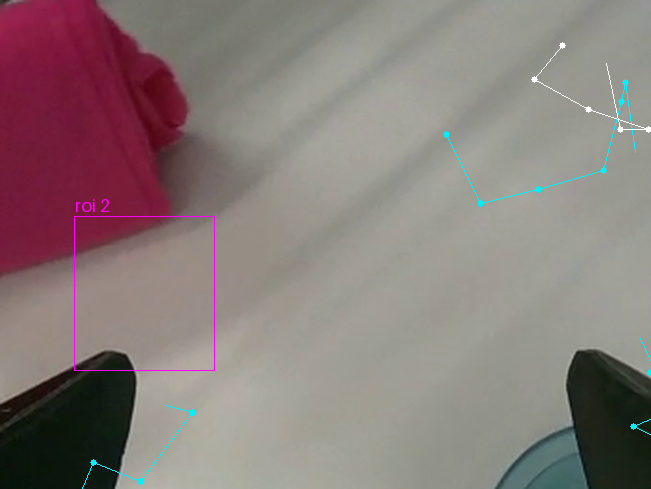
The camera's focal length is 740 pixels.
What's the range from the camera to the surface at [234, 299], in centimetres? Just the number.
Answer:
57.9
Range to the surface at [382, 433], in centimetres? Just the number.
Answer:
50.9
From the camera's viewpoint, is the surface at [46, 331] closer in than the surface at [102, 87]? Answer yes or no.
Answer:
no
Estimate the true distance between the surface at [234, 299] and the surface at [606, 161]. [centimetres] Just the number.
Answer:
31.6
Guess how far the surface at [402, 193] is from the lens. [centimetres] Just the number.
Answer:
60.1
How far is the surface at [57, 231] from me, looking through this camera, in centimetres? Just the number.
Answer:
55.9
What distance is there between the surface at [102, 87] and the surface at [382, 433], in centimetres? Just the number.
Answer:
29.1
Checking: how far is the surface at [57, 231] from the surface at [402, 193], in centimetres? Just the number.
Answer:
26.6
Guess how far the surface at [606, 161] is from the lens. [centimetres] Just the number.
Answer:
58.4
